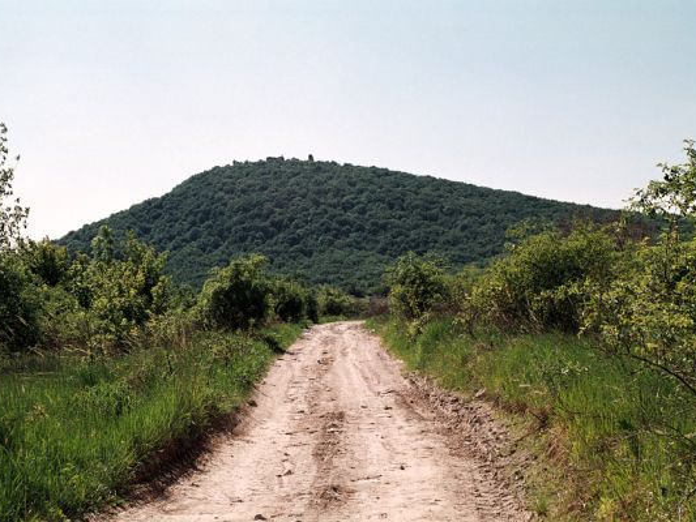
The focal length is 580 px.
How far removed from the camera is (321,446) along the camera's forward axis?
8852 mm

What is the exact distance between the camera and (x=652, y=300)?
5.12m

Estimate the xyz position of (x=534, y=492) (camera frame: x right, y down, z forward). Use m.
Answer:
(1.99, 2.48, 6.31)

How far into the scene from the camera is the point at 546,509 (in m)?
5.75

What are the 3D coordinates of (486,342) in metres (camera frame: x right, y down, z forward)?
(3.04, 1.80, 12.96)

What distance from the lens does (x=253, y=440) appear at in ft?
31.4

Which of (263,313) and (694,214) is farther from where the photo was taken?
(263,313)

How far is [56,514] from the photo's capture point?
5.35m

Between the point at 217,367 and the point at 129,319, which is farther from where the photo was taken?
the point at 129,319

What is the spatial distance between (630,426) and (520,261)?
7075 millimetres

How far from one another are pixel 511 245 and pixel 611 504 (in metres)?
9.31

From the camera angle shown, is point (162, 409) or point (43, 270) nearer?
point (162, 409)

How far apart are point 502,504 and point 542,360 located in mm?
3428

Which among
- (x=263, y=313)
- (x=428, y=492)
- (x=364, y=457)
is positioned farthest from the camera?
(x=263, y=313)

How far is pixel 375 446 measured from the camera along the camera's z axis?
8.76 meters

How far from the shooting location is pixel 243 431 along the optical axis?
10151 mm

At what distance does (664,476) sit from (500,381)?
5370 millimetres

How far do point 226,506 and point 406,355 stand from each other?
13.2 m

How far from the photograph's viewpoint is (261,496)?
6.64 metres

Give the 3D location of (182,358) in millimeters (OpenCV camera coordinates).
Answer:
(-3215, 1887, 11256)

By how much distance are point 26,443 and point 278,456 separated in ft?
11.5

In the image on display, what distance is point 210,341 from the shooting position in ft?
54.4

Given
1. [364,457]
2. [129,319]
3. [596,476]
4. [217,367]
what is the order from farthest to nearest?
[129,319] > [217,367] > [364,457] > [596,476]
